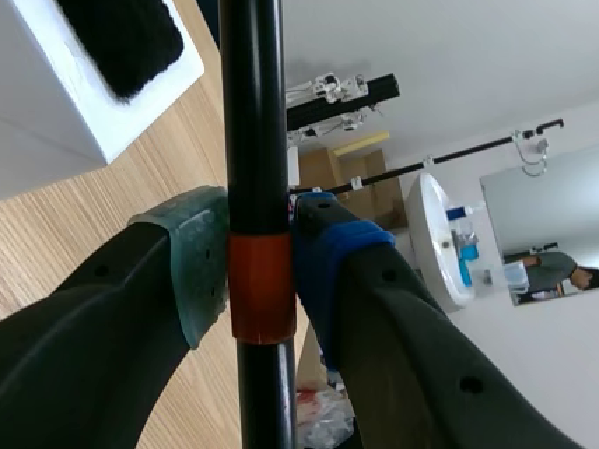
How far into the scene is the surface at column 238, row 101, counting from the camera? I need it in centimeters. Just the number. 10
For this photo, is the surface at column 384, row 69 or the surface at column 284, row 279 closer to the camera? surface at column 284, row 279
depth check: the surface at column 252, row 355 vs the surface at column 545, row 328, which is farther surface at column 545, row 328
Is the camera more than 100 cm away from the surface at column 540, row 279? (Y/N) Y
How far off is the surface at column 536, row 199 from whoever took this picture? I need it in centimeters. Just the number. 238
